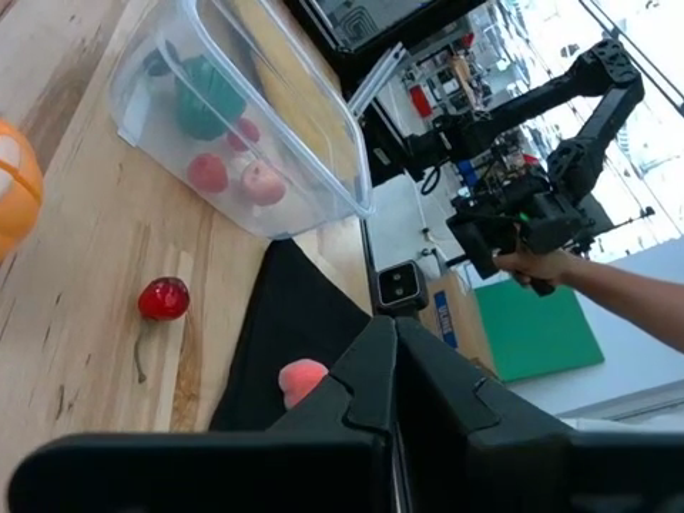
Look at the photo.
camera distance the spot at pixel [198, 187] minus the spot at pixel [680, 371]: -224 cm
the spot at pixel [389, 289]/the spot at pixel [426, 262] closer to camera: the spot at pixel [389, 289]
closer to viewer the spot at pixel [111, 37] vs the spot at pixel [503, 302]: the spot at pixel [111, 37]
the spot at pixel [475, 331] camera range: 297 cm
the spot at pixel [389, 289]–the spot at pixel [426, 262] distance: 324 cm
